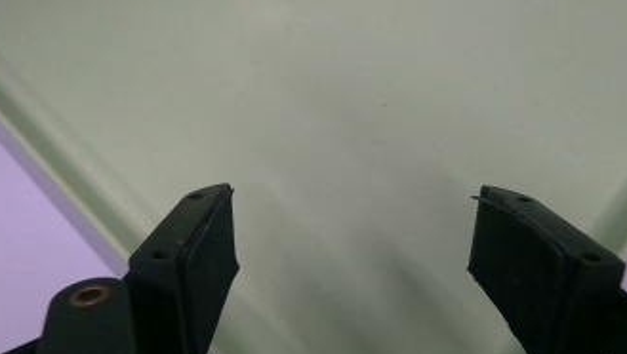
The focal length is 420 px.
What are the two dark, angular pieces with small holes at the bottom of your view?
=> My gripper's fingers
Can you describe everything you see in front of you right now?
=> Two dark gripper fingers reach in from the bottom left and bottom right, with an open gap between them. Beyond them is a plain, pale grey-green surface with soft shadows and nothing between the fingers. A lavender area shows past the raised-looking edge at the left.
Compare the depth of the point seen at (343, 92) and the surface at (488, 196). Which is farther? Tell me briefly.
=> Looks like the point seen at (343, 92).
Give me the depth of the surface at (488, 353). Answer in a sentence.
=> I'd estimate 11.7 cm.
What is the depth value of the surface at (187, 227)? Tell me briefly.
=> Close to 7.6 cm.
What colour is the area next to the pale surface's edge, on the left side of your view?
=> Lavender, or light purple
